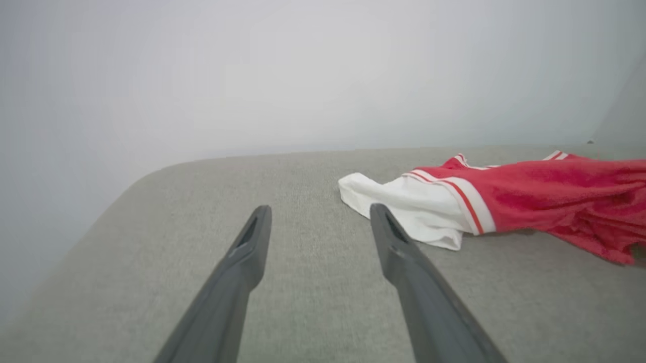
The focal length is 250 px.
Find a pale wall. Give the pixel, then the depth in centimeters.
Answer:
[303, 76], 47.5 centimeters

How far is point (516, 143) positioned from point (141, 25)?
0.818 metres

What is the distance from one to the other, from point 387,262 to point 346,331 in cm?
13.4

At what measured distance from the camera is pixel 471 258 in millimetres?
225

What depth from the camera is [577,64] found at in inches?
19.47

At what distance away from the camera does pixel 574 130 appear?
586mm

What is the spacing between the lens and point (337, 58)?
461 millimetres

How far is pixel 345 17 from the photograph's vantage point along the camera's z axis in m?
0.424

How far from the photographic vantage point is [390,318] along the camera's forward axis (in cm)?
18.8

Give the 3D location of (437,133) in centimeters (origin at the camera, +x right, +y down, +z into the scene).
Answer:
(26.4, -9.3, 56.3)

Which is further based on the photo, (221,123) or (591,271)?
(221,123)

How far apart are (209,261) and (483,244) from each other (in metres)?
0.268

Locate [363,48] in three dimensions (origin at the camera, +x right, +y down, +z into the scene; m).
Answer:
(0.077, -0.230, 0.454)

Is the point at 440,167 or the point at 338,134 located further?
the point at 338,134

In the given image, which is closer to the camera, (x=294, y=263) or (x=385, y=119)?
(x=294, y=263)

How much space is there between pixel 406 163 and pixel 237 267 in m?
0.329

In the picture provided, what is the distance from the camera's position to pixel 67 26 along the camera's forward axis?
39.9 cm

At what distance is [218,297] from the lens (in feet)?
0.216
